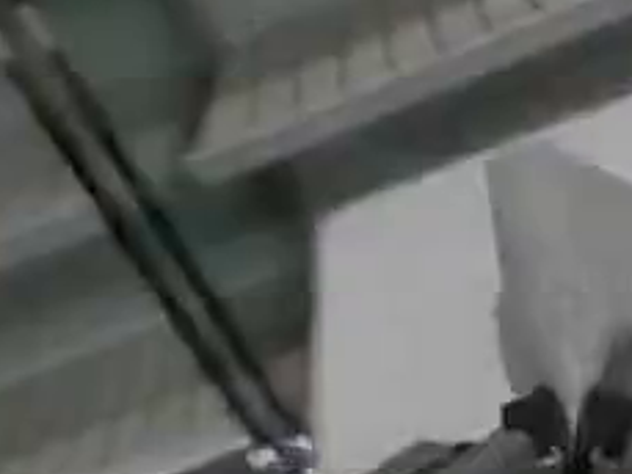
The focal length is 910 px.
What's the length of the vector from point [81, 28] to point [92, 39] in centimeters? 2.0 cm
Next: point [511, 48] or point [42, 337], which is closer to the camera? point [511, 48]
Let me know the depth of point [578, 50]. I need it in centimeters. 131.9 cm
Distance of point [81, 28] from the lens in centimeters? 96.3 cm
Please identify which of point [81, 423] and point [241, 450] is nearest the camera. point [241, 450]
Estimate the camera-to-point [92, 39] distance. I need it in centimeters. 98.1 cm
